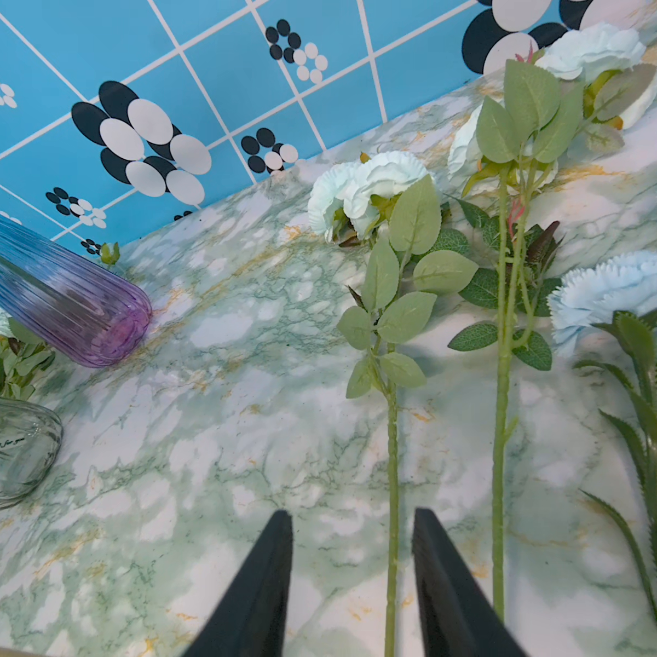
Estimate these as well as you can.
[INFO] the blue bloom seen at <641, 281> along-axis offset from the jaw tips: 9.4 cm
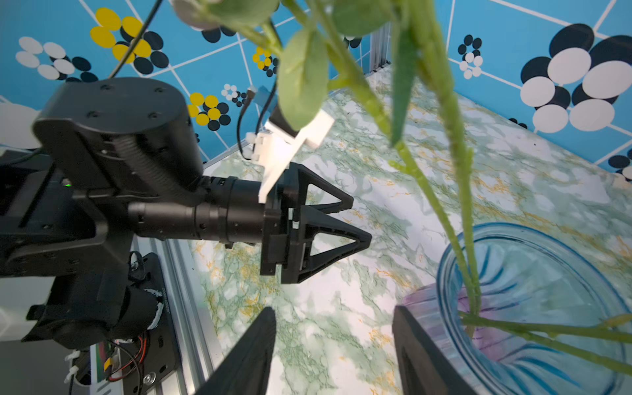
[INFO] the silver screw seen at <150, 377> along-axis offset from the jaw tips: 10.0 cm
